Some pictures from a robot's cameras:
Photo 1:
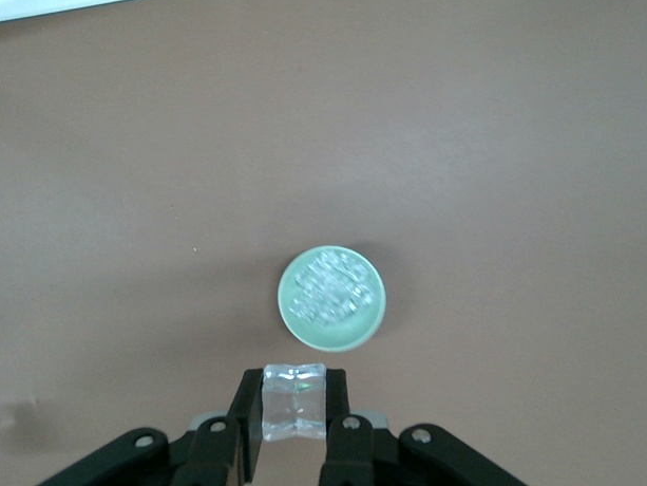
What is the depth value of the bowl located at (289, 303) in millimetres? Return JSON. {"result_mm": 535}
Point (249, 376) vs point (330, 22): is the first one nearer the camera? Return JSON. {"result": true}
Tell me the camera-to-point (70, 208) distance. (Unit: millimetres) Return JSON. {"result_mm": 580}
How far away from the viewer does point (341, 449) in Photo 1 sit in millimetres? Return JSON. {"result_mm": 105}
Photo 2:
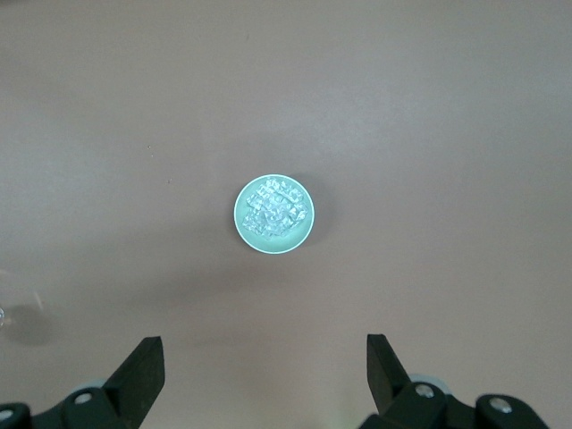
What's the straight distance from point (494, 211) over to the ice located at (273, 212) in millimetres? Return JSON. {"result_mm": 401}
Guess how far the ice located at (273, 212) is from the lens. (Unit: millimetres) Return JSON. {"result_mm": 601}
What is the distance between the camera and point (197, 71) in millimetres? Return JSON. {"result_mm": 597}
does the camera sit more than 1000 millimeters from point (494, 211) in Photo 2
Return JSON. {"result": false}
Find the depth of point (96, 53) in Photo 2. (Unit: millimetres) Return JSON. {"result_mm": 594}
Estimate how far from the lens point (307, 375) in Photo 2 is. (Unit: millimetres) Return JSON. {"result_mm": 673}
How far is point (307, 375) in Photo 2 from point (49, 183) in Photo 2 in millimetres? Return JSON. {"result_mm": 603}
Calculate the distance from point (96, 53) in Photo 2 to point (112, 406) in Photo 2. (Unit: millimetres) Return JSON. {"result_mm": 659}
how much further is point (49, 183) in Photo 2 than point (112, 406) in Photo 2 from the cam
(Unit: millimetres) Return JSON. {"result_mm": 522}
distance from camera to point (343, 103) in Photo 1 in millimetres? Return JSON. {"result_mm": 542}
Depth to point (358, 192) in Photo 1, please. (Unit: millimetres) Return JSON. {"result_mm": 551}
